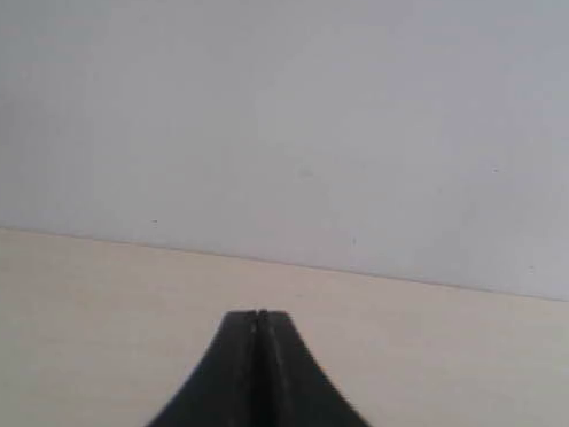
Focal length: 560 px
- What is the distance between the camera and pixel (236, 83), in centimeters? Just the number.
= 62.5
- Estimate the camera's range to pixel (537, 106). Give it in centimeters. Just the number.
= 67.0
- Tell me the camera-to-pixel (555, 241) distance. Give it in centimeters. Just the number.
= 75.4
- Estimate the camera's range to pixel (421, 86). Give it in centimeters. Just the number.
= 64.6
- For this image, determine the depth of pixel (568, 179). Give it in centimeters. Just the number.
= 71.6
